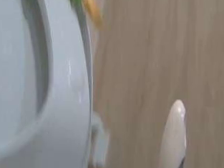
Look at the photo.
Tell me the distance from the viewpoint to the point at x=38, y=7. [inches] Answer in a sentence.
Answer: The point at x=38, y=7 lies at roughly 18.8 in from the camera.
Next: the point at x=195, y=41 or the toilet brush near x=171, y=147, which is closer to the camera? Answer in a sentence.
Answer: Checking the point at x=195, y=41 against the toilet brush near x=171, y=147, the one with less depth is the toilet brush near x=171, y=147.
how much behind the point at x=192, y=41 is the point at x=102, y=70
[inches] Answer in a sentence.
Answer: The point at x=102, y=70 is more remote from the camera than the point at x=192, y=41 by 9.6 in.
How far is the toilet brush near x=171, y=147 from the point at x=195, y=41 (inches)? Answer in a sentence.
Answer: The segment joining the toilet brush near x=171, y=147 and the point at x=195, y=41 has a length of 22.1 in.
By what amount is the point at x=97, y=118 deeper than the point at x=214, y=37 (inches)? Answer in a sentence.
Answer: The difference in camera distance, the point at x=97, y=118 minus the point at x=214, y=37, is 6.9 in.
What is the depth value of the point at x=154, y=103 (inches)? Answer in a sentence.
Answer: From where the picture was taken, the point at x=154, y=103 is about 29.2 in away.
